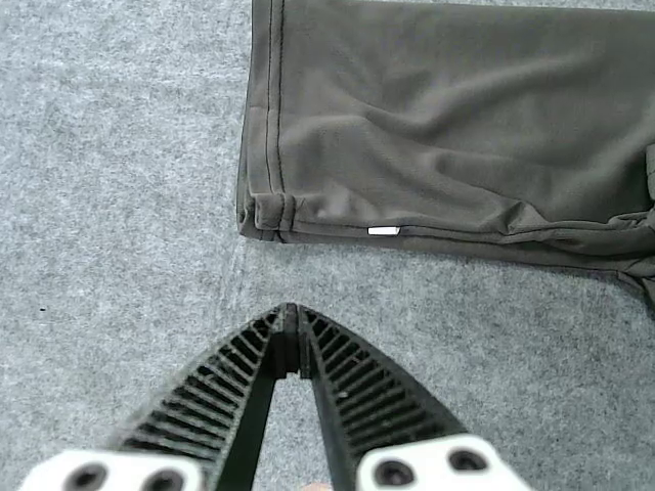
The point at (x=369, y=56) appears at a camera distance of 27.4 cm.
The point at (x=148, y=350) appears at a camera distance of 25.6 cm.
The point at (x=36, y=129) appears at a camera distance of 29.0 cm.
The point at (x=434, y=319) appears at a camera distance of 24.2 cm.
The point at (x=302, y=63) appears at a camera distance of 27.8 cm.
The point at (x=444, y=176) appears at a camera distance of 25.5 cm.
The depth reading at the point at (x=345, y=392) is 9.5 cm.
